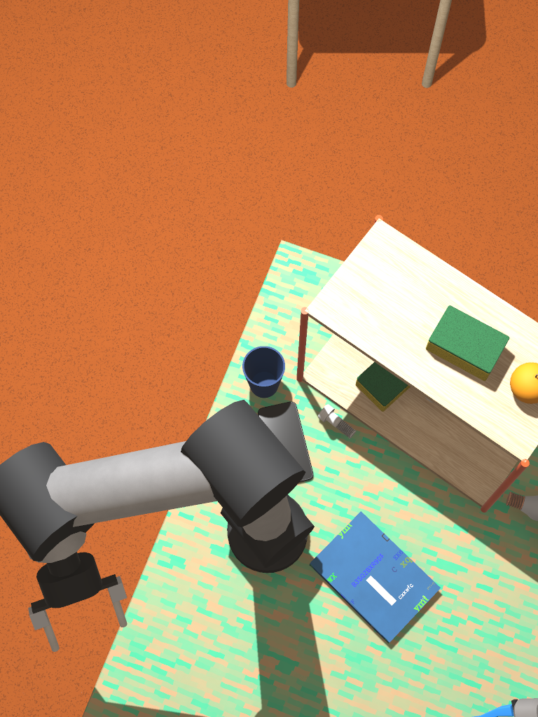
the book at pixel (x=375, y=577) → the sponge at pixel (x=467, y=342) length	1.5 ft.
d(pixel (x=251, y=352), the bulb at pixel (x=524, y=504))	1.8 ft.
sensor-to-pixel (x=358, y=383) distance	6.3 ft.
the bulb at pixel (x=524, y=504) compared to the sponge at pixel (x=467, y=342), nearer	The sponge.
